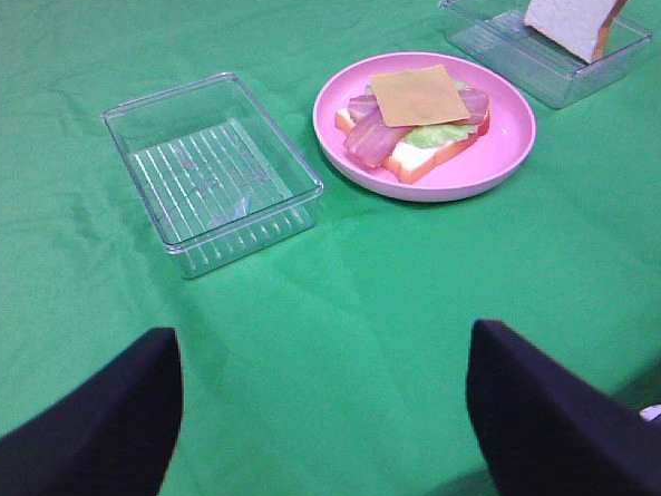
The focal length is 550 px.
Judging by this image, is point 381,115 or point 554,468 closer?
point 554,468

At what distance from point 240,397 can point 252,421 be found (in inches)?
0.76

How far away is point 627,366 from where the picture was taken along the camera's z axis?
400 mm

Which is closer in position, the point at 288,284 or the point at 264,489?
the point at 264,489

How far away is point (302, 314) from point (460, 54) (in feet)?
1.32

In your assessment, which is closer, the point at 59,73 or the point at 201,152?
the point at 201,152

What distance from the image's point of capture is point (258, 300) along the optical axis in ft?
1.41

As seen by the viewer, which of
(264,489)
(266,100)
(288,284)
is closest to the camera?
(264,489)

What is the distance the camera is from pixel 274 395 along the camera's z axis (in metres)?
0.38

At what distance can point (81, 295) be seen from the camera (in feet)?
1.42

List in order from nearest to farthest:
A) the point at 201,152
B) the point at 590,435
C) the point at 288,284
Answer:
the point at 590,435
the point at 288,284
the point at 201,152

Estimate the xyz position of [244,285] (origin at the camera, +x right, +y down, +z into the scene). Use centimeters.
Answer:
(-6.8, 3.0, 43.7)

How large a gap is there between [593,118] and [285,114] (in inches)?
12.55

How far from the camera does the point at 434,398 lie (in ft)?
1.25

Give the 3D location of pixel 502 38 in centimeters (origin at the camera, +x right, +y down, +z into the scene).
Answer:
(18.7, -22.9, 59.6)

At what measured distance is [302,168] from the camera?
1.514 feet

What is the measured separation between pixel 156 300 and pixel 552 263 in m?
0.32

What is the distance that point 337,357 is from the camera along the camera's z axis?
399 mm

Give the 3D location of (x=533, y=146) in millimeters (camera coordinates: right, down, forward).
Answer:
(200, -100, 543)

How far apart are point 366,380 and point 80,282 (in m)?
0.24

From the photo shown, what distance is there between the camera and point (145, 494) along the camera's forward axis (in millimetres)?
101

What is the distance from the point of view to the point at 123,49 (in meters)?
0.66

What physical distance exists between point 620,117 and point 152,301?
1.619ft
